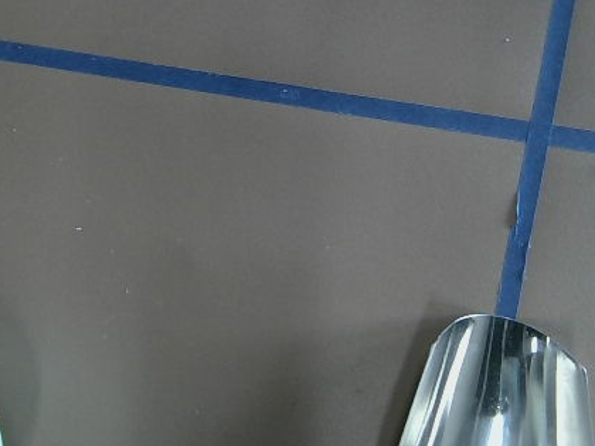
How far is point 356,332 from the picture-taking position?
323 millimetres

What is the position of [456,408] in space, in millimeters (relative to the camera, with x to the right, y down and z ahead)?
(73, 85, 303)

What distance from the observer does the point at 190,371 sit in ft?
1.083

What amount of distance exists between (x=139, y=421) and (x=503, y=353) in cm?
18.1

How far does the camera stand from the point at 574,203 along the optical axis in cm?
31.1

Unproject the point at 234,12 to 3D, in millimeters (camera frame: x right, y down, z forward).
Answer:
(-31, -103, 317)

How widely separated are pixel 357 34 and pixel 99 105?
133mm

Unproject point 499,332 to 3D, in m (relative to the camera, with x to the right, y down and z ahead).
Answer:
(0.094, 0.051, 0.308)

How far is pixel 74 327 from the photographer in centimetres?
33.3

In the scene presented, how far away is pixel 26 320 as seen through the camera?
33.5cm

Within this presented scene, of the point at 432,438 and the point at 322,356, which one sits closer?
the point at 432,438

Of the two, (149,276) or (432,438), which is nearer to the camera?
(432,438)

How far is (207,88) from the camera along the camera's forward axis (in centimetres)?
32.1

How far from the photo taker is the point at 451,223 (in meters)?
0.316

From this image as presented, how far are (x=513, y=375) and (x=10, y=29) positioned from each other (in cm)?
29.7

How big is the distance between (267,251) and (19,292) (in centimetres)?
12.9

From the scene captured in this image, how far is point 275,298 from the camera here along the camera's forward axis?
1.065 ft

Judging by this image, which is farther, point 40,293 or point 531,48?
point 40,293

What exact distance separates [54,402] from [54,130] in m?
0.139

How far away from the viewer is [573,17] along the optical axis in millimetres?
306

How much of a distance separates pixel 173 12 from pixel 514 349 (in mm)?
229
